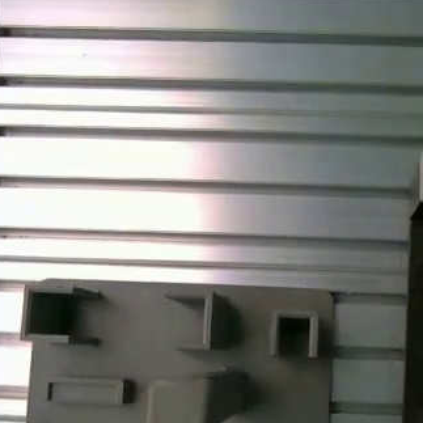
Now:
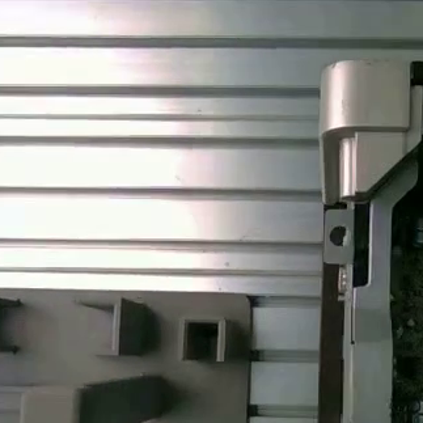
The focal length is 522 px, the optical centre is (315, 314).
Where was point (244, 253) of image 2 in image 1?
[325, 249]
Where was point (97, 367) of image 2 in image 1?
[181, 360]
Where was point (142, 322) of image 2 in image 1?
[225, 317]
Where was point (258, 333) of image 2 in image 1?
[340, 329]
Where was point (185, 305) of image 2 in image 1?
[273, 300]
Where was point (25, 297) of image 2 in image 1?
[105, 290]
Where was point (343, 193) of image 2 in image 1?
out of view
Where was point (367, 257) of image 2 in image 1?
out of view
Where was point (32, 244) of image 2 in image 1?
[111, 236]
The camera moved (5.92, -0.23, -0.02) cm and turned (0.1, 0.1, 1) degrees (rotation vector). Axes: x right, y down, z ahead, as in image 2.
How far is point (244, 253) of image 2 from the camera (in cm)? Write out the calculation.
In image 1: (325, 249)
Lens distortion: small
Without the rotation = (325, 249) rotated by (-0.1, -0.1, -1) degrees = (323, 250)
Shift in x = 323 - 244 = 79 px
Pixels from centre = 323 - 315 = 8 px
Depth = (focal length × move right - pixels from centre × move ahead) / shift = (522 × 5.92 - 8 × (-0.02)) / 79 = (3090.24 - (-0.16)) / 79 = 3090.4 / 79 = 39.1 cm
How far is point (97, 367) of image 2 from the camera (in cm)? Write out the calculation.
In image 1: (181, 360)
Lens distortion: small
Without the rotation = (181, 360) rotated by (-0.1, -0.1, -1) degrees = (181, 363)
Shift in x = 181 - 97 = 84 px
Pixels from centre = 181 - 315 = -134 px
Depth = (focal length × move right - pixels from centre × move ahead) / shift = (522 × 5.92 - (-134) × (-0.02)) / 84 = (3090.24 - 2.68) / 84 = 3087.56 / 84 = 36.8 cm
